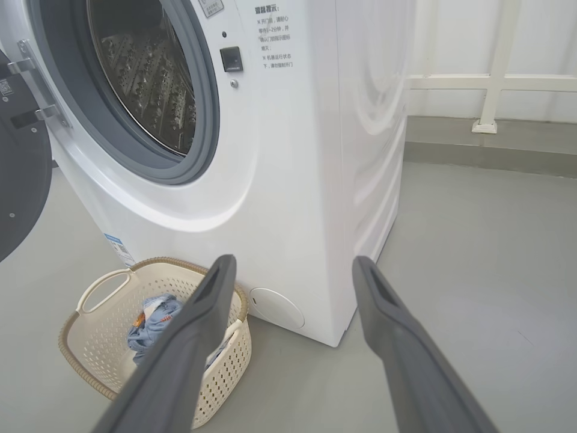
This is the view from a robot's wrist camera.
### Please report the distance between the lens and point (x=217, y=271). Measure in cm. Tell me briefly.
The z-distance from the camera to point (x=217, y=271) is 9 cm.

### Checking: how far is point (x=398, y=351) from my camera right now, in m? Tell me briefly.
Seen from the camera, point (x=398, y=351) lies at a depth of 0.07 m.

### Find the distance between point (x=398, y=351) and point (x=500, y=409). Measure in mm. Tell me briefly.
The estimated distance from point (x=500, y=409) to point (x=398, y=351) is 500 mm.

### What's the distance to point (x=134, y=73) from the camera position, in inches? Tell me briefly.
In camera coordinates, point (x=134, y=73) has a depth of 22 in.

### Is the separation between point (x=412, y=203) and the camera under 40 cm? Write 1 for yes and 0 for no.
0

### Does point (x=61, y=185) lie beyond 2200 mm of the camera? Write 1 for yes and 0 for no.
0

